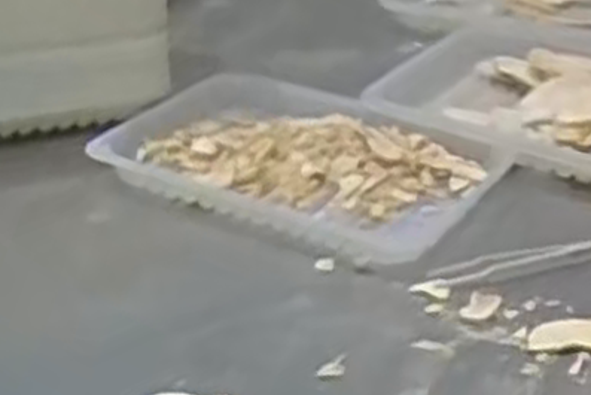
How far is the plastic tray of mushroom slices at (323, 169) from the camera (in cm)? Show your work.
Edges: (87, 145), (511, 164)
Real size: about 27.3 cm
Size in pixels = sqrt((511 - 87)^2 + (164 - 145)^2) = 424 px
Focal length: about 1120 px
Depth = focal length * real size / size in pixels = 1120 * 27.3 / 424 = 72.1 cm
